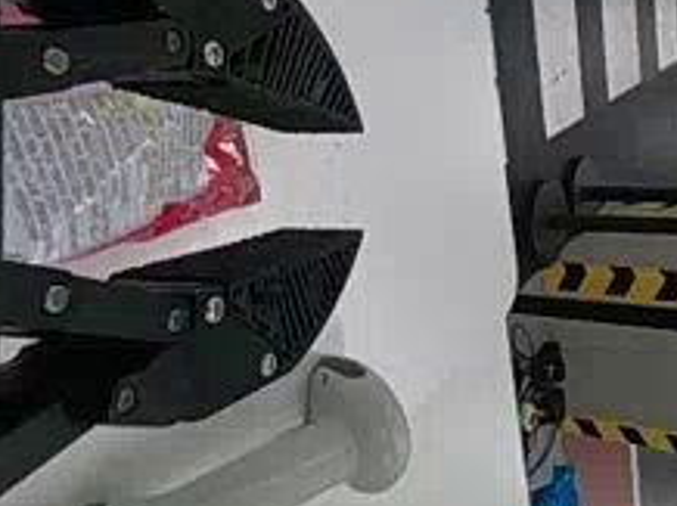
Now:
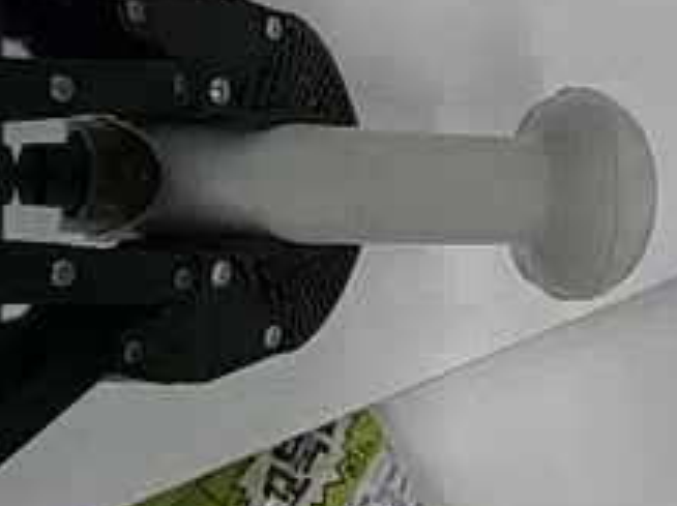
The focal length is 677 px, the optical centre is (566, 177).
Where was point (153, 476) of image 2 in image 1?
out of view
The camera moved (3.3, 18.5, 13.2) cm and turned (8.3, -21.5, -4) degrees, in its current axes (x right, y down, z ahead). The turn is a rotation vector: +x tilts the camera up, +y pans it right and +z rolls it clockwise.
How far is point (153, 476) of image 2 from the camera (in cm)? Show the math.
Same point in image 1: out of view, so can't triangulate
Depth by eye ≈ 21.1 cm
